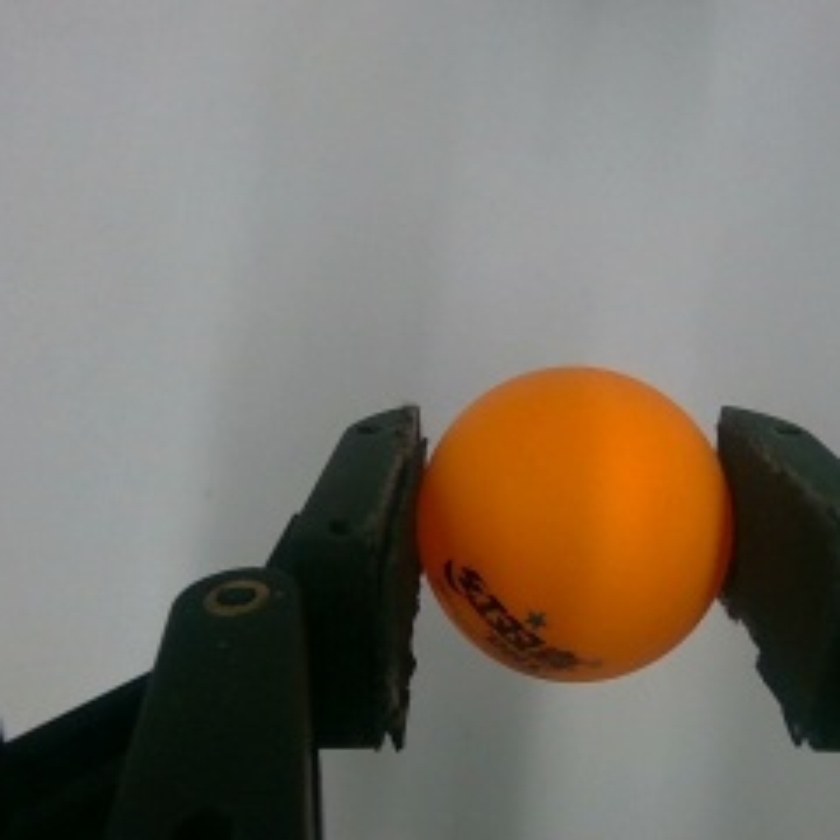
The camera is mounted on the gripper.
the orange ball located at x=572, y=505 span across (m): 0.03
